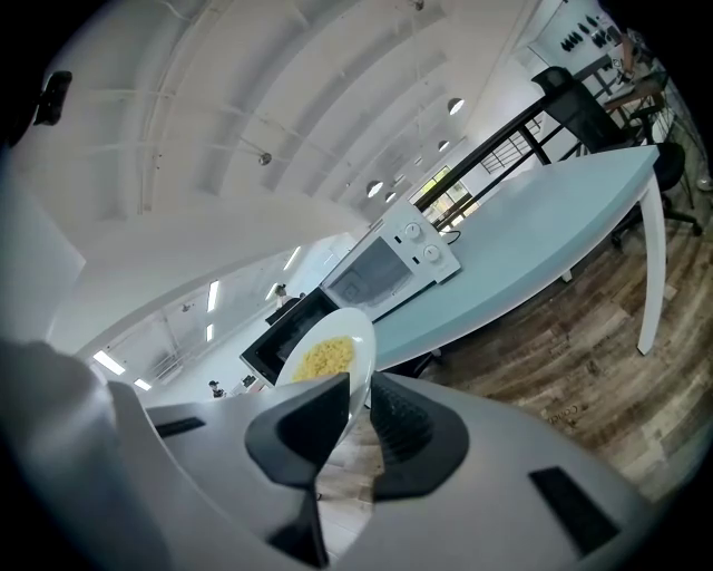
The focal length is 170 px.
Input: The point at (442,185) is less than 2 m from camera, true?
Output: Yep.
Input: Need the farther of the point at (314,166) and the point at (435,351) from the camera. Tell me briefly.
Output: The point at (314,166), it's more distant.
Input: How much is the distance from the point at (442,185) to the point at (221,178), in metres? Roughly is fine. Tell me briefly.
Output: ~3.2 m
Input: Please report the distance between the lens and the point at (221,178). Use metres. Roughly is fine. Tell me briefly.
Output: About 2.0 m from the camera.
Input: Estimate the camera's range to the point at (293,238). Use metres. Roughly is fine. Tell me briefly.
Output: 3.2 m, roughly.
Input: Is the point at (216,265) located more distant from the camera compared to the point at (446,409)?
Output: Yep.
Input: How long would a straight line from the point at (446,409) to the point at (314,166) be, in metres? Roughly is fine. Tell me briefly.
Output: Around 4.7 m, point to point.
